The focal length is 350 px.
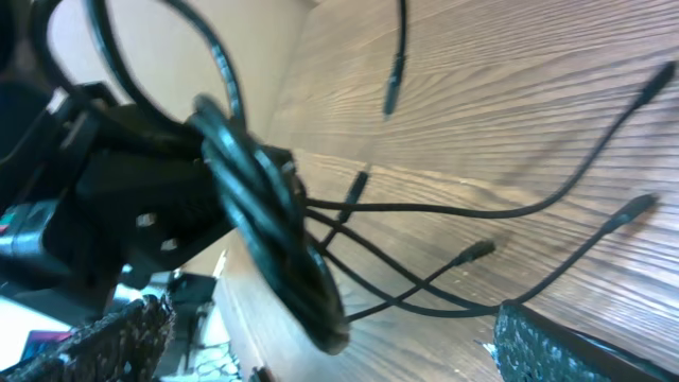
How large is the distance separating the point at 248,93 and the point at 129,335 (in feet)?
2.94

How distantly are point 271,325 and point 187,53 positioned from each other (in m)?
0.65

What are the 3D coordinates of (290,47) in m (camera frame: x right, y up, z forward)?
(-0.126, 0.383, 0.928)

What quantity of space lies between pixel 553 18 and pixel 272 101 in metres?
0.74

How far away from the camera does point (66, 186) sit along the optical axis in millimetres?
121

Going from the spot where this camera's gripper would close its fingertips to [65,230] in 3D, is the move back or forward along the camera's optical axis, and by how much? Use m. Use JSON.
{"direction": "forward", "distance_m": 0.022}

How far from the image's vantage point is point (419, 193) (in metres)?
0.38

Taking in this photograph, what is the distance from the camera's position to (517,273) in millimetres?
268

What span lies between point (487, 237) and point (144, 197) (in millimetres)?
267

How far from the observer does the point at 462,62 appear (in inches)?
15.15

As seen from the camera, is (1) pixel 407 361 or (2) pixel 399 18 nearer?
(1) pixel 407 361

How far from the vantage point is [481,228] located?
30.6cm

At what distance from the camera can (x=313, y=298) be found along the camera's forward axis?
0.09 meters

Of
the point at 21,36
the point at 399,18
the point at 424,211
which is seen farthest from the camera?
the point at 399,18

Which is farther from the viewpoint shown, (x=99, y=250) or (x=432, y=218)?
(x=432, y=218)

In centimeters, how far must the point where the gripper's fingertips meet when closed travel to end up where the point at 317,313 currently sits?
0.8

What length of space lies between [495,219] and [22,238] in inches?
11.92

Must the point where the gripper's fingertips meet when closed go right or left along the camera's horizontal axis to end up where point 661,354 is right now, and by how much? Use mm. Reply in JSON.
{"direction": "right", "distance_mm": 181}

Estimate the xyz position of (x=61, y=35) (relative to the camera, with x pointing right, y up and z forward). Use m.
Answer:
(-0.566, 0.316, 0.702)

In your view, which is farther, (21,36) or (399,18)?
(399,18)

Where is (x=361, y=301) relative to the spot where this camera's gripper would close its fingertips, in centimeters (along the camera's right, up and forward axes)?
(2.9, -10.0, 31.7)

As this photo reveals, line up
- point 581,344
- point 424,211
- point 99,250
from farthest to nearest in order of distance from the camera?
point 424,211 > point 99,250 > point 581,344

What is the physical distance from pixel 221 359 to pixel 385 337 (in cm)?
292.1

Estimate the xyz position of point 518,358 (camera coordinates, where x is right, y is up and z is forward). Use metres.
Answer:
(0.044, -0.041, 0.083)

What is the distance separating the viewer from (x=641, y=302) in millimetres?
203

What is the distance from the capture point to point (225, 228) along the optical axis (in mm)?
162

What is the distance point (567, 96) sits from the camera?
0.28 meters
